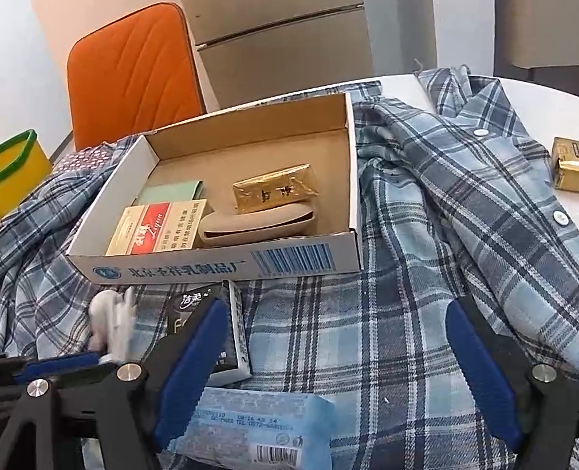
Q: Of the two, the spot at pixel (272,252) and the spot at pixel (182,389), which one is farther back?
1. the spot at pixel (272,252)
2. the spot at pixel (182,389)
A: 1. the spot at pixel (272,252)
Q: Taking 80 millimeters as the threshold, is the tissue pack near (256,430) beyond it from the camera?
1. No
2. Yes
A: 2. Yes
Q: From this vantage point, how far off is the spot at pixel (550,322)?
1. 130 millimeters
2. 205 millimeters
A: 1. 130 millimeters
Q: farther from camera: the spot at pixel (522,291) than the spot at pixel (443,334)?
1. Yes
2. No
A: 2. No
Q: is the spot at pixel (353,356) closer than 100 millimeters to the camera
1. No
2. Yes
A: 1. No
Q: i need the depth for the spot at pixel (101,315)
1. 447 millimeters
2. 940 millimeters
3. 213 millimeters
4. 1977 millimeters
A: 3. 213 millimeters
